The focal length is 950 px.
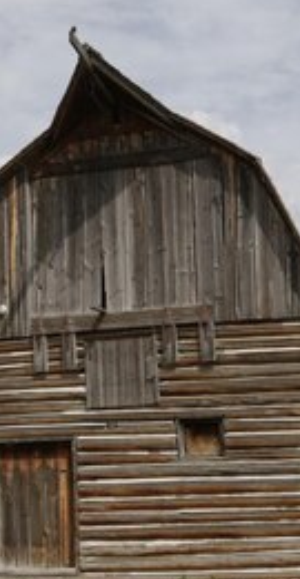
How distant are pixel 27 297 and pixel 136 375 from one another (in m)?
2.75

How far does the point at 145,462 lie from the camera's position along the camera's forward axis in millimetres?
18099

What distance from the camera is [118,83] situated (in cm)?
1880

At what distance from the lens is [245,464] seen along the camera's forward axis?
1769 cm

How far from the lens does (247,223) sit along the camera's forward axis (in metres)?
18.2

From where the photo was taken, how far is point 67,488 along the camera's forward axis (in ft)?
60.9

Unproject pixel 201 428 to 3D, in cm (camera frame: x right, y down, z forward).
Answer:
(99, 267, 1819)

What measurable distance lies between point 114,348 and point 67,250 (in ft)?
7.20

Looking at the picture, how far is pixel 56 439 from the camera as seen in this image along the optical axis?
18.6 metres

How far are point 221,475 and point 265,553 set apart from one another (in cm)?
166

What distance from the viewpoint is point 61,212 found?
1926 centimetres

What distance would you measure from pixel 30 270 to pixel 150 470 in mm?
4669

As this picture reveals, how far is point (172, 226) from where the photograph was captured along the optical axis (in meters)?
18.6

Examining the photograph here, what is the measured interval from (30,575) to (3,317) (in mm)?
5153

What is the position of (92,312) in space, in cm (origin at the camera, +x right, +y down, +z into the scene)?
(-113, 46, 1864)

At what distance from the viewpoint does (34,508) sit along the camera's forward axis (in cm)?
1865

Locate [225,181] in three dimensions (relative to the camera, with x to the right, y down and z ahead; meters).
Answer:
(1.44, -2.02, 18.45)

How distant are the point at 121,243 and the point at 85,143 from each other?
2.22m
